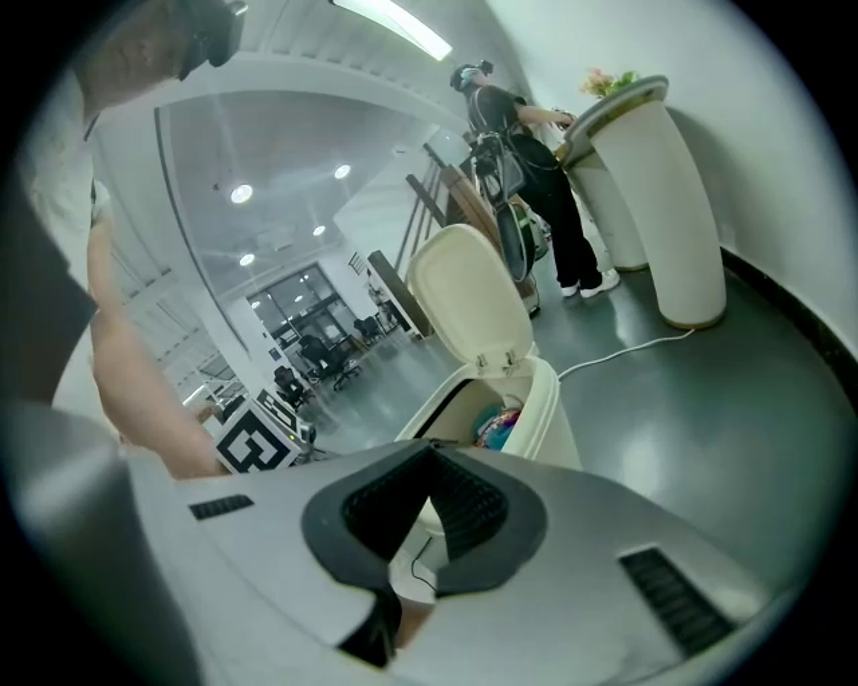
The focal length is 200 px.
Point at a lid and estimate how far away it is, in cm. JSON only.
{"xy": [460, 282], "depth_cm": 32.1}
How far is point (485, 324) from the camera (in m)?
0.33
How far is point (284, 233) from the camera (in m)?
5.07
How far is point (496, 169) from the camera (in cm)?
86.4
